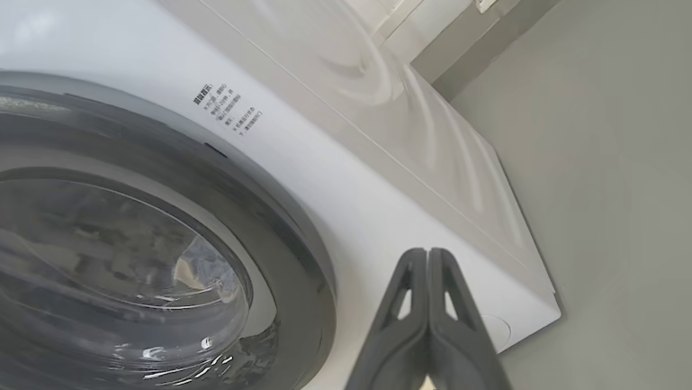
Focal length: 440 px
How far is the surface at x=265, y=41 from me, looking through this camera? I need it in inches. ~16.5 in
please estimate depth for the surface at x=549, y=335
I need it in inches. ~21.9 in
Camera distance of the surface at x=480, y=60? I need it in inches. ~45.0 in
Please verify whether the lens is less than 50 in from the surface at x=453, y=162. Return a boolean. True
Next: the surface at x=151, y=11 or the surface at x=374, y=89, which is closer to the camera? The surface at x=151, y=11
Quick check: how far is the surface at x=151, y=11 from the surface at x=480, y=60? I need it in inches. ~37.9 in
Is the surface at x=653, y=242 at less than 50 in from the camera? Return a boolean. True
